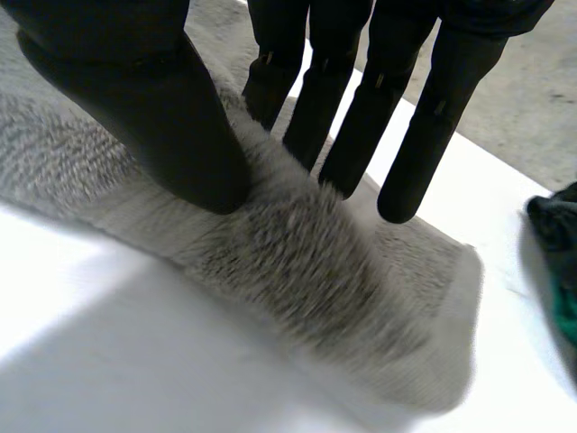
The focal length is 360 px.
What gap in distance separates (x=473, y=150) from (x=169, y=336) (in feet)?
1.717

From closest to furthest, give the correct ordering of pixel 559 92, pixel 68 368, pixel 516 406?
pixel 68 368
pixel 516 406
pixel 559 92

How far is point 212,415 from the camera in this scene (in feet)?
0.367

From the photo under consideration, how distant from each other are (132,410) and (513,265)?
260mm

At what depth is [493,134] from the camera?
0.543m

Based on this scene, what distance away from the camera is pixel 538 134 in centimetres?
51.7

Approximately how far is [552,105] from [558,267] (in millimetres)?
363

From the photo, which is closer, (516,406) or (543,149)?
(516,406)

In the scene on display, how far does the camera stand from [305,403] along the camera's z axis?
0.123 metres

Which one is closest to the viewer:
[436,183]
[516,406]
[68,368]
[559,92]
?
[68,368]

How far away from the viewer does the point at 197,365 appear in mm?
119

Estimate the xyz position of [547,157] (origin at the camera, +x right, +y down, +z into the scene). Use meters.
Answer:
(0.389, -0.083, 0.522)

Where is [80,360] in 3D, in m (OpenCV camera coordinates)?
(-0.064, 0.046, 0.109)

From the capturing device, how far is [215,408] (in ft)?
0.372

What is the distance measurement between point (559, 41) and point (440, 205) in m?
0.368

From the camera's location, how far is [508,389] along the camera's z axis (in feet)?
0.528

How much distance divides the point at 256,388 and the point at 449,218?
8.54 inches

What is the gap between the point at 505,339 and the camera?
186mm

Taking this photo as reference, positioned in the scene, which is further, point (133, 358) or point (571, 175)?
point (571, 175)

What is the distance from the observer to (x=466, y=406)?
145 millimetres

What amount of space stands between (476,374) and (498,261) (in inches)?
4.73

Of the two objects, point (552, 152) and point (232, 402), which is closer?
point (232, 402)

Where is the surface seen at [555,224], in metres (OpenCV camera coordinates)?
(0.206, 0.008, 0.268)
